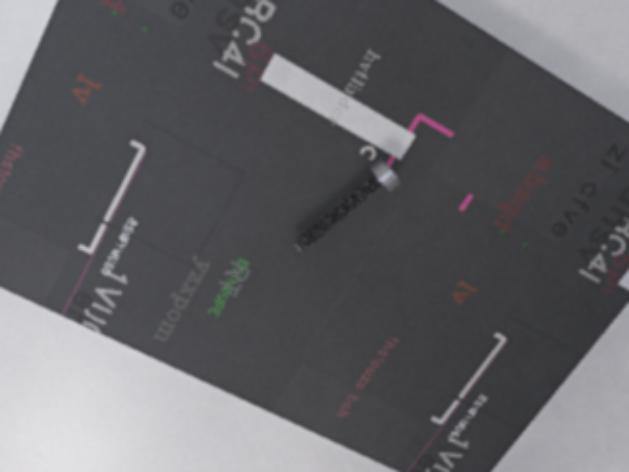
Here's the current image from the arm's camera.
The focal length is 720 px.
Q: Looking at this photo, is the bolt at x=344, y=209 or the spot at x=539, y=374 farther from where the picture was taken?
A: The spot at x=539, y=374
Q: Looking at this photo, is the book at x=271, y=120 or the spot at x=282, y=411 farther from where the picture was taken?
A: The spot at x=282, y=411
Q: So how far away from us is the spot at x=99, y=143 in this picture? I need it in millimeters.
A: 248 millimeters
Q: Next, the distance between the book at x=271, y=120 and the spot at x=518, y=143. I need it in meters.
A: 0.089 meters
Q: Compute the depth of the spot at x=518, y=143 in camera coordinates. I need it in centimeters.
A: 26.9 centimeters
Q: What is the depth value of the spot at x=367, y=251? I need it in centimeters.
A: 27.5 centimeters
